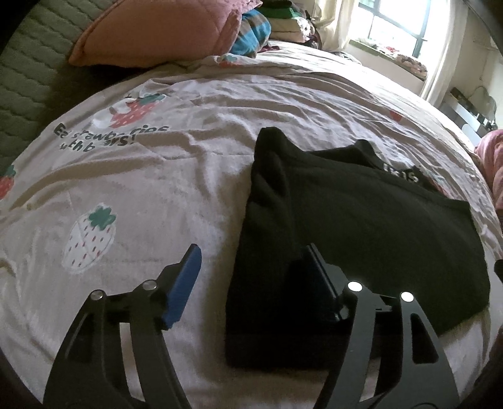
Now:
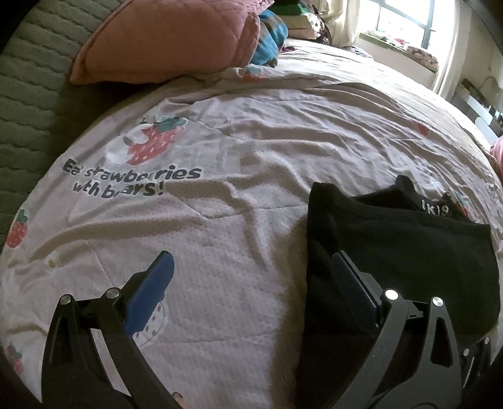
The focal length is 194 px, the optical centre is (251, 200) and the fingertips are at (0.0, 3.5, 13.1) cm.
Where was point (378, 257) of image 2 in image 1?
[331, 200]
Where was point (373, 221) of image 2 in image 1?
[326, 169]
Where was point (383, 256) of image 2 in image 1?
[336, 200]
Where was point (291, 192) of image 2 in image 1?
[245, 145]
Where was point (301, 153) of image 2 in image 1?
[260, 118]
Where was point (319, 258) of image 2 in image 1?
[261, 190]
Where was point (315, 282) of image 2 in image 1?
[254, 209]
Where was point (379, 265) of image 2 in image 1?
[332, 207]
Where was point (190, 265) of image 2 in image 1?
[143, 194]
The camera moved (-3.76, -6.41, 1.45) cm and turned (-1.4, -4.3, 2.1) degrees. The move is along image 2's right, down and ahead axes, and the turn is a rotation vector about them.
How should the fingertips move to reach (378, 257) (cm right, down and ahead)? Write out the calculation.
Match in image 1: (331, 200)
Lens distortion: too large to triangulate
Depth ≈ 15.7 cm
Right of the camera ≈ 12.8 cm
Down from the camera ≈ 5.7 cm
From the fingertips = (right, down, depth) − fingertips = (12.8, 5.7, 15.7) − (0.0, 3.5, 13.1) = (12.8, 2.2, 2.6) cm
Would the fingertips close on that exact spot? no
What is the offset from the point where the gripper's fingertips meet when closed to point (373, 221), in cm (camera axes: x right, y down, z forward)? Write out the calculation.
Match in image 1: (326, 169)
Lens distortion: too large to triangulate
Depth ≈ 18.1 cm
Right of the camera ≈ 13.4 cm
Down from the camera ≈ 2.2 cm
From the fingertips = (right, down, depth) − fingertips = (13.4, 2.2, 18.1) − (0.0, 3.5, 13.1) = (13.4, -1.3, 5.0) cm
Would the fingertips close on that exact spot? no
